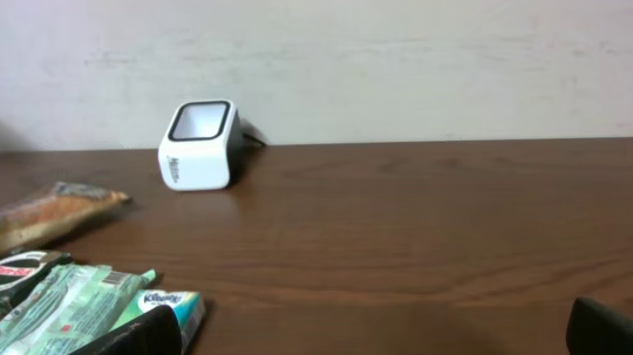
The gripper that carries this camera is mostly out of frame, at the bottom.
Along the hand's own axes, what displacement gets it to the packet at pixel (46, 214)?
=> 12.7 in to the left, 3.9 in down, 10.4 in forward
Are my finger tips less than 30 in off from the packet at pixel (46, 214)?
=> yes
